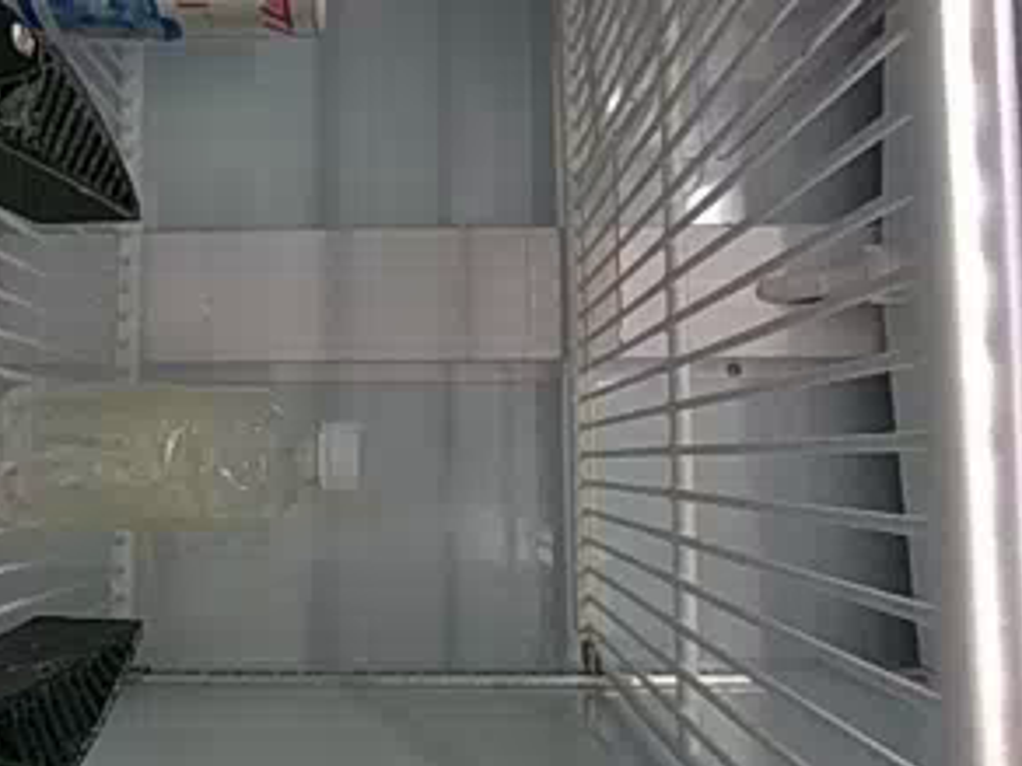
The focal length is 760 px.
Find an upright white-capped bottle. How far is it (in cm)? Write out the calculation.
Pixel: (176, 459)
Edge pixels: (175, 389), (175, 529)
Apparent size = 529 − 389 = 140 px
Real size ≈ 5.9 cm
Distance from the camera = focal length × real size / apparent size = 760 × 5.9 / 140 = 32.0 cm
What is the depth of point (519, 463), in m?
0.489
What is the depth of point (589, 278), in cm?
43.1
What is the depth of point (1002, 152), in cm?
13.7
